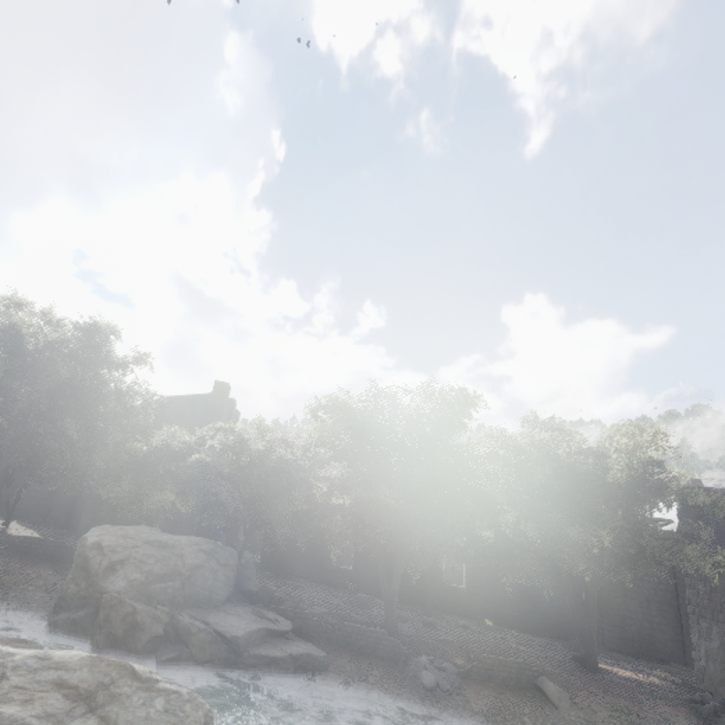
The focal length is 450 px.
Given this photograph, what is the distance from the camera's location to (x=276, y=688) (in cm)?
1457

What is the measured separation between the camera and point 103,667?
7.76 metres

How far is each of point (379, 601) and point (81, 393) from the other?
22.0 metres

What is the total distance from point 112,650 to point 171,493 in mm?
8124

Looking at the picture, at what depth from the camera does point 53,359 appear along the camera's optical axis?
2296 centimetres

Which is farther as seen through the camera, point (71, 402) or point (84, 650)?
point (71, 402)

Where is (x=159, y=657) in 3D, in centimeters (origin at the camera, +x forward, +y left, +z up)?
(1360, 639, -931)

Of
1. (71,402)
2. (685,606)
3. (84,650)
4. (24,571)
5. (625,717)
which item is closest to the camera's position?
(84,650)

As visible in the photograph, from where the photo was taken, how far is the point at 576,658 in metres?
22.0

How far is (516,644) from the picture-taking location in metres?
23.5

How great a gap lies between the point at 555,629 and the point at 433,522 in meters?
18.6

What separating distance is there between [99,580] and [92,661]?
8.38m

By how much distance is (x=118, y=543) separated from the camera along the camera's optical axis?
15.9m

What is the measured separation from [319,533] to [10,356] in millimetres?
23487

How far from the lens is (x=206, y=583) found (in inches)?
695

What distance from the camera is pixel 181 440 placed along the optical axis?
75.4ft

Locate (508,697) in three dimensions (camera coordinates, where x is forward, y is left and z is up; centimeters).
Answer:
(1670, -547, -1269)

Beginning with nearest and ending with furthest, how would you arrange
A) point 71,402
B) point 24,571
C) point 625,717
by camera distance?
point 625,717 < point 24,571 < point 71,402

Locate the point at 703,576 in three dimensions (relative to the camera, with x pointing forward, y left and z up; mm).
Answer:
(22485, -16911, -10758)

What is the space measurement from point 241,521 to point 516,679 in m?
14.4

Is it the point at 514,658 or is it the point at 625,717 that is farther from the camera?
the point at 514,658

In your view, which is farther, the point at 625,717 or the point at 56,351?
the point at 56,351

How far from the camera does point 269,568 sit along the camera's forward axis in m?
33.5
